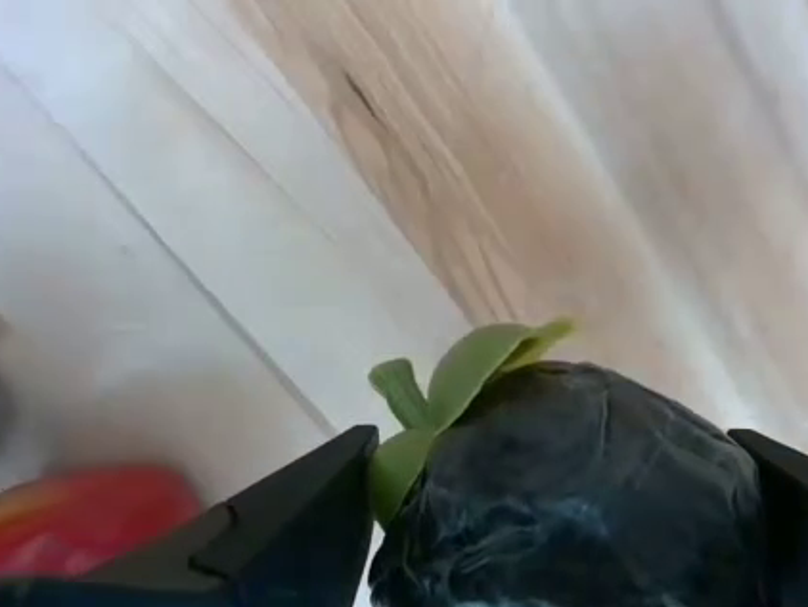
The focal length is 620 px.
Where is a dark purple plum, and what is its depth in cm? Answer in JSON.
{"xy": [571, 506], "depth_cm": 7.7}
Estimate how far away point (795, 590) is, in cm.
8.4
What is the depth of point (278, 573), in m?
0.068
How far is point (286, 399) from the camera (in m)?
0.151
